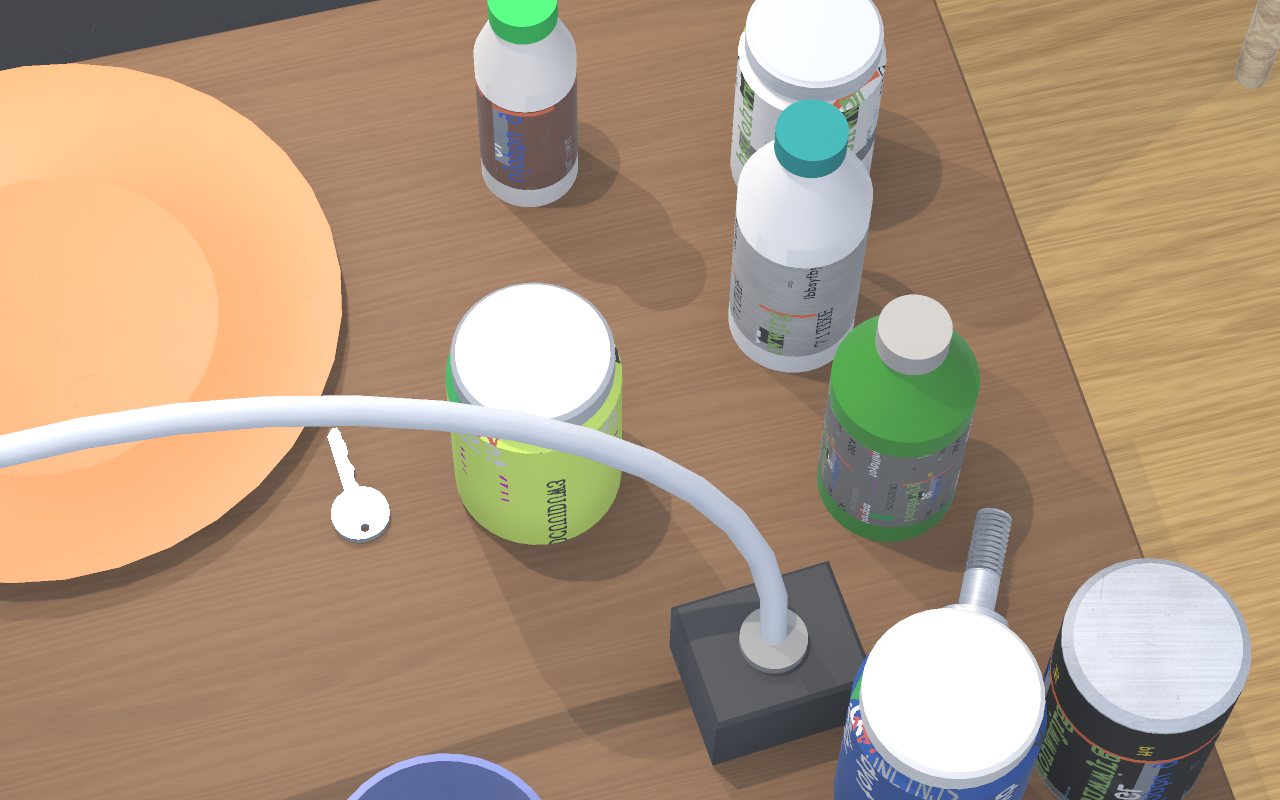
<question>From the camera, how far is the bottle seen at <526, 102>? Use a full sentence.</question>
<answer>The range from the camera to the bottle seen at <526, 102> is 1.26 metres.</answer>
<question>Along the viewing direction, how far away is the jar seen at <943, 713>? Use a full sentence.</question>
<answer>Measured from the camera, the jar seen at <943, 713> is 1.10 metres away.</answer>
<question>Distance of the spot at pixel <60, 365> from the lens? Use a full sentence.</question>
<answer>The spot at pixel <60, 365> appears at a camera distance of 1.30 metres.</answer>
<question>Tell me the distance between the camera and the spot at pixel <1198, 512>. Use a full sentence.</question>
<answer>Relative to the camera, the spot at pixel <1198, 512> sits at a depth of 2.18 metres.</answer>
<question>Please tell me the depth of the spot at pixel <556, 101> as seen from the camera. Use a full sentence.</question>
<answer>In camera coordinates, the spot at pixel <556, 101> has a depth of 1.27 metres.</answer>
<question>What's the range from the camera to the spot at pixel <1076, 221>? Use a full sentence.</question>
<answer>Measured from the camera, the spot at pixel <1076, 221> is 2.30 metres away.</answer>
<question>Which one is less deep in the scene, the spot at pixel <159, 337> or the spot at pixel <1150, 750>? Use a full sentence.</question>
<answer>Weighing the spot at pixel <159, 337> against the spot at pixel <1150, 750> for camera distance, the nearer is the spot at pixel <1150, 750>.</answer>
